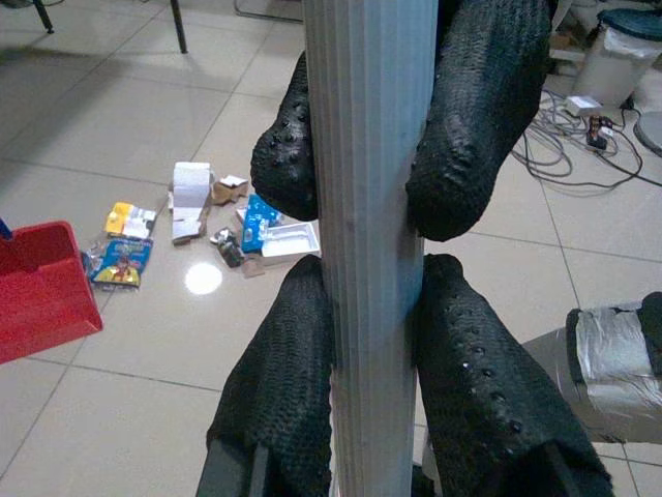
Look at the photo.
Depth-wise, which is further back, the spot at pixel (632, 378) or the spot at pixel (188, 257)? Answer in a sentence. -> Measured from the camera, the farther of the spot at pixel (632, 378) and the spot at pixel (188, 257) is the spot at pixel (188, 257).
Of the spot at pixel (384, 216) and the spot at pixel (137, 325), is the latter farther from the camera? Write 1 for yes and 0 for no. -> 1
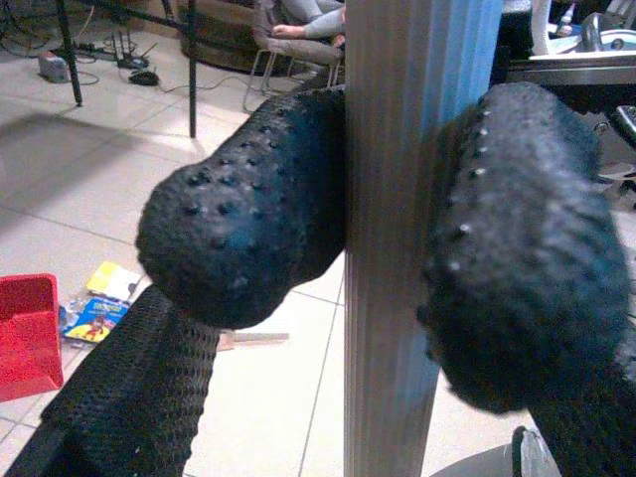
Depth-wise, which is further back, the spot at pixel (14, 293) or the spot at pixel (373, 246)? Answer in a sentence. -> Measured from the camera, the farther of the spot at pixel (14, 293) and the spot at pixel (373, 246) is the spot at pixel (14, 293).
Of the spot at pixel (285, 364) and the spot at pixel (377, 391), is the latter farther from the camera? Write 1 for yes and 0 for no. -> 0
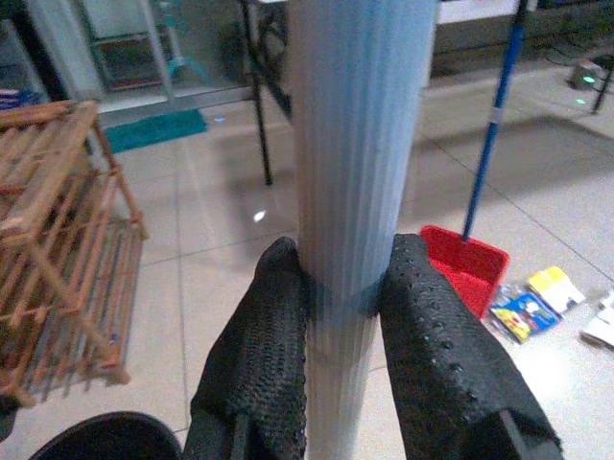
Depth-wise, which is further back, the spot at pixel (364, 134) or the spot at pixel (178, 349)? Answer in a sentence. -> Measured from the camera, the farther of the spot at pixel (364, 134) and the spot at pixel (178, 349) is the spot at pixel (178, 349).
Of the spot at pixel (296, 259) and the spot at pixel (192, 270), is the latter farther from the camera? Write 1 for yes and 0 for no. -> 1
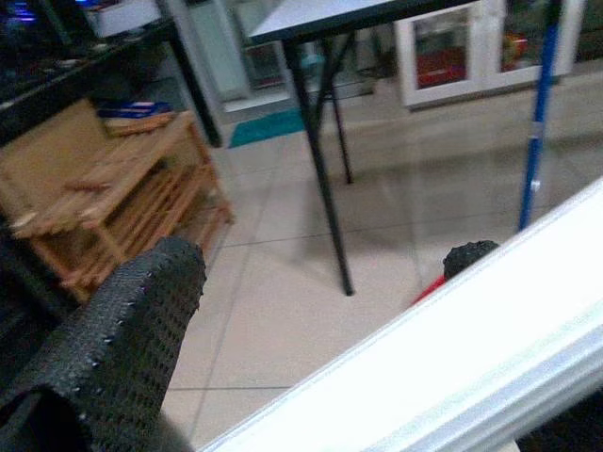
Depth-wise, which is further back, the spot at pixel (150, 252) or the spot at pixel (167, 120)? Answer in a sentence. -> Measured from the camera, the farther of the spot at pixel (150, 252) and the spot at pixel (167, 120) is the spot at pixel (167, 120).
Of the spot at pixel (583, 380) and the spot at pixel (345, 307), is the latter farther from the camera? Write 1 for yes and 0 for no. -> 1
